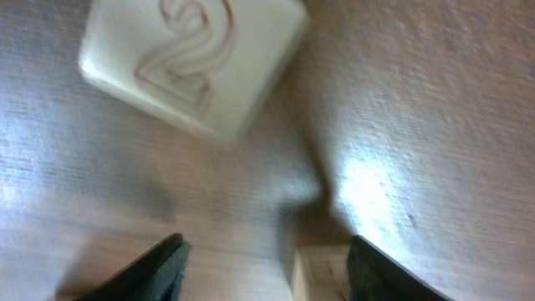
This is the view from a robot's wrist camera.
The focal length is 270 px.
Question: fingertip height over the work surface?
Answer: 1.5 cm

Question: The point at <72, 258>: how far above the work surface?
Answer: 0.0 cm

